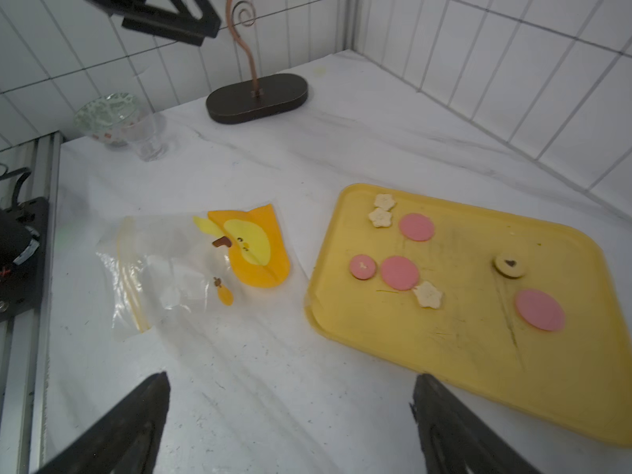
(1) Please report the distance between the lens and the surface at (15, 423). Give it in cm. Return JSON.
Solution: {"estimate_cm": 23.0}
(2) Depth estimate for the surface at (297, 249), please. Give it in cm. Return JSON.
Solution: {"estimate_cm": 35.1}
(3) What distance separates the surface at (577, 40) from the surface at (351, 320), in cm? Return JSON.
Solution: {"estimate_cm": 44.5}
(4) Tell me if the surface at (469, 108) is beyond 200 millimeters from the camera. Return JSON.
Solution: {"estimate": true}
